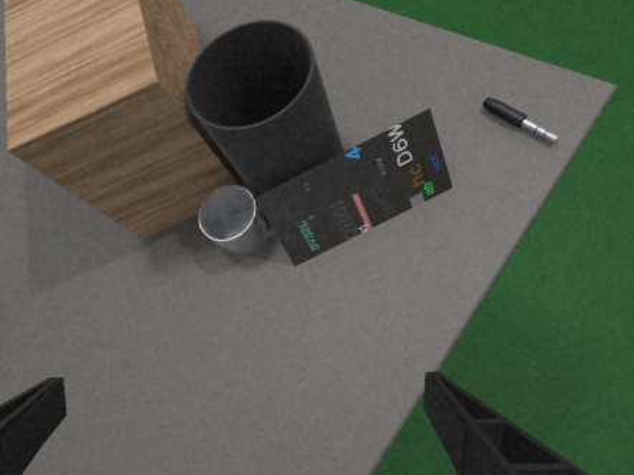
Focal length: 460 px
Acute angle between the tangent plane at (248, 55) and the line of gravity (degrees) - 0 deg
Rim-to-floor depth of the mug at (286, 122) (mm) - 115 mm
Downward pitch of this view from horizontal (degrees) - 65 deg
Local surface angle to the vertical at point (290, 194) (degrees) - 30 deg
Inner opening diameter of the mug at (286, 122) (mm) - 88 mm
